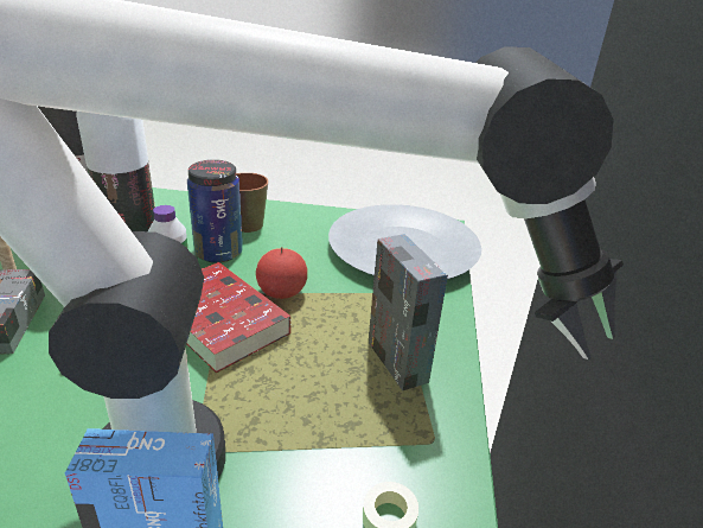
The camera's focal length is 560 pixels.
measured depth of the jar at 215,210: 86.7 centimetres
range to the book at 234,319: 75.1 centimetres
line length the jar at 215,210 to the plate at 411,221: 38.1 centimetres
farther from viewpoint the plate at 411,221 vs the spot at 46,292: the plate at 411,221
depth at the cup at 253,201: 97.5 centimetres
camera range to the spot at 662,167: 65.7 centimetres
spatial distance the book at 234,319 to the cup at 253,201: 28.9 centimetres
